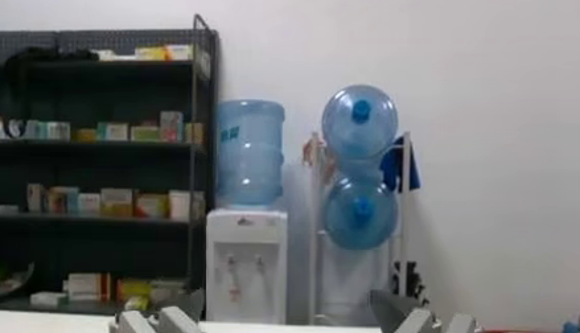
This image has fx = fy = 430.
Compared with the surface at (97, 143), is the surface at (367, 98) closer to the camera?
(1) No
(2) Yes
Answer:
2
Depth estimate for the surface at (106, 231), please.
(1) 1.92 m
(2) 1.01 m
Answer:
1
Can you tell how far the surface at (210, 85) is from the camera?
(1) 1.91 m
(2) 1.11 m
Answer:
1
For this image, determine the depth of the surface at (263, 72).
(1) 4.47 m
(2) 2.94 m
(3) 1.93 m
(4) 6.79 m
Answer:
3
